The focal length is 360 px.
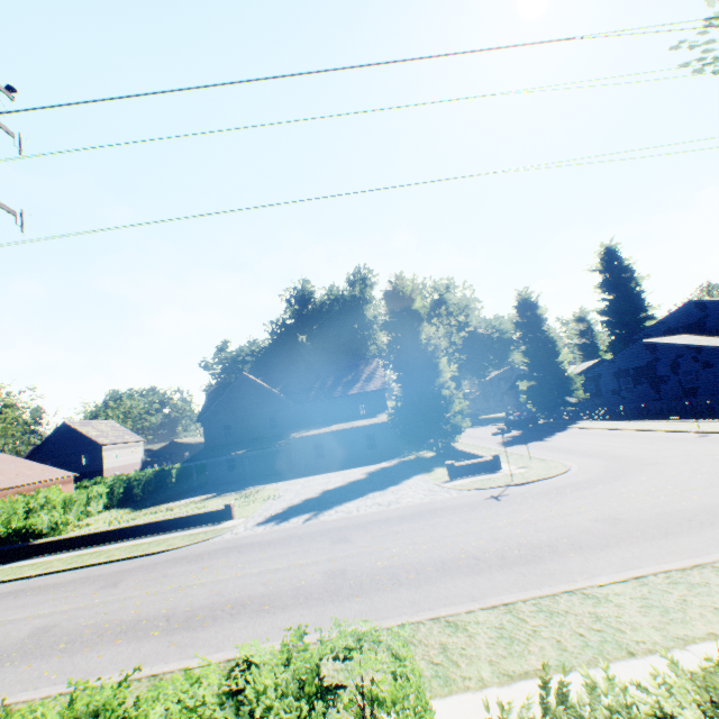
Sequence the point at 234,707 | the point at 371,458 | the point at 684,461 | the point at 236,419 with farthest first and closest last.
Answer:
1. the point at 236,419
2. the point at 371,458
3. the point at 684,461
4. the point at 234,707

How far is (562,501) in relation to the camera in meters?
12.7

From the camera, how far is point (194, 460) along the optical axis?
3378 cm

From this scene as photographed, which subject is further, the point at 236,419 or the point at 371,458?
the point at 236,419

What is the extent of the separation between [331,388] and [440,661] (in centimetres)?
3570

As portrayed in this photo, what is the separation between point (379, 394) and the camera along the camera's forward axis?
4003 cm

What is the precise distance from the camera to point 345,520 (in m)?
15.1

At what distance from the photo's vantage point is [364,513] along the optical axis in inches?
617

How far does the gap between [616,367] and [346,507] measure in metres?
32.7

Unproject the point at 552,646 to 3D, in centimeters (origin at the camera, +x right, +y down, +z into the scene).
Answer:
(301, 449, 562)

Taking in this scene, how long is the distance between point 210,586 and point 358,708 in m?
8.49

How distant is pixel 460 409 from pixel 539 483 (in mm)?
15139

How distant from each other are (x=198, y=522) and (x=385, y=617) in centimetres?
1477

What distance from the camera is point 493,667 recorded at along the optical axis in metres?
5.40

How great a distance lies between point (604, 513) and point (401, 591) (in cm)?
696

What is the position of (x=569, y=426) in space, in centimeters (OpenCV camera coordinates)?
(1931, 616, 3312)

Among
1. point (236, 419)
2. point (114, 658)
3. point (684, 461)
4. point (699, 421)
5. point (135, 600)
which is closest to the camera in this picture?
point (114, 658)

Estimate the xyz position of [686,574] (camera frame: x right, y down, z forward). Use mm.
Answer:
(6277, 4124, 6891)

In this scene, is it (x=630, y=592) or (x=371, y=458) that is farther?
(x=371, y=458)

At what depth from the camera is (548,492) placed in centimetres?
1411

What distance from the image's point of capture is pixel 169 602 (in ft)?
33.0

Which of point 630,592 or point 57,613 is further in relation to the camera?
point 57,613

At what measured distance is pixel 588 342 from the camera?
225 ft
